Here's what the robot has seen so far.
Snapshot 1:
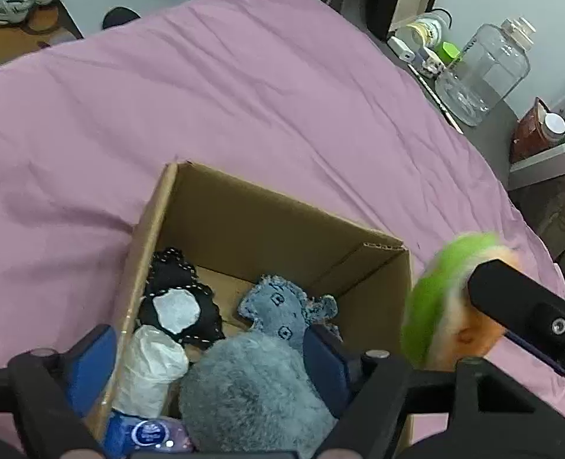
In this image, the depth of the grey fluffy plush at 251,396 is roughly 19.4 cm.
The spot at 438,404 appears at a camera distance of 9.1 cm.
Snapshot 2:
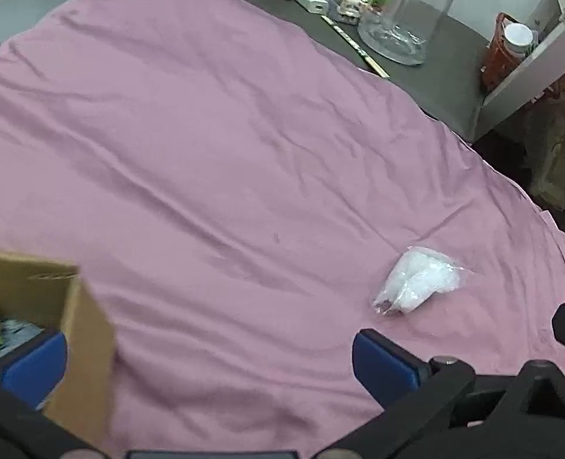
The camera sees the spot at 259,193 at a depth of 36.0 cm.
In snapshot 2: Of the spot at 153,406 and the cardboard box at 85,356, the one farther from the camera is the spot at 153,406.
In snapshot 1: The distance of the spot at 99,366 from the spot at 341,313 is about 22.4 cm.
